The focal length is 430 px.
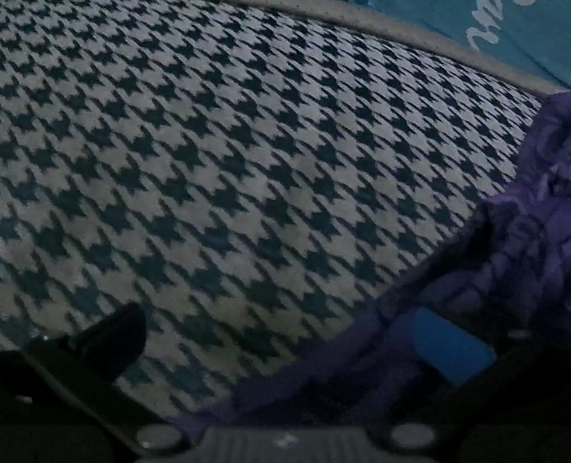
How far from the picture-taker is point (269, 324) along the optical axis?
0.181m

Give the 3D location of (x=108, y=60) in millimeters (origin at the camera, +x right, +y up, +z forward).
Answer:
(-113, 107, 240)

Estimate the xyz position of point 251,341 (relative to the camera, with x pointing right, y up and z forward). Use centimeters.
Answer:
(-1.4, -4.6, 17.5)

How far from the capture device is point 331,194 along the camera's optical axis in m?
0.224

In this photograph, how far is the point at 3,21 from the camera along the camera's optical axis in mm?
241

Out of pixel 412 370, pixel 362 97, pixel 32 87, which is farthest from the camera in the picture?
pixel 362 97

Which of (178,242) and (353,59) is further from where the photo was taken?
(353,59)

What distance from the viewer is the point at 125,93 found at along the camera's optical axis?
228 mm

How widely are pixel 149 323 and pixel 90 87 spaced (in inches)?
5.81

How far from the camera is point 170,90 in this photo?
236 mm

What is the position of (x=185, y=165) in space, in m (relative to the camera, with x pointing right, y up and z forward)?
(-0.050, 0.033, 0.210)

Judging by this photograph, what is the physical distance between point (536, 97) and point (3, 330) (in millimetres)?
461

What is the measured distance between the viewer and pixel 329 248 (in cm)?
20.9

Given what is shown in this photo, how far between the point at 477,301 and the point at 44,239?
194 millimetres

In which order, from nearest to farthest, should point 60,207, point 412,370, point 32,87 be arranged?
point 412,370 → point 60,207 → point 32,87

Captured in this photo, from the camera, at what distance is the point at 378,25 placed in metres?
0.332

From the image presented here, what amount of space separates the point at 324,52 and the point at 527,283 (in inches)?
8.34

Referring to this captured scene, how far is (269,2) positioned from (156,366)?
0.290 metres

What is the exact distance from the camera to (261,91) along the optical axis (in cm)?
25.2

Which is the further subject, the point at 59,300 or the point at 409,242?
the point at 409,242

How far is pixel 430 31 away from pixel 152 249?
1.047ft

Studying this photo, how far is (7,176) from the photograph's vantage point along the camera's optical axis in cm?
18.2

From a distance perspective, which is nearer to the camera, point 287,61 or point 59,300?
point 59,300
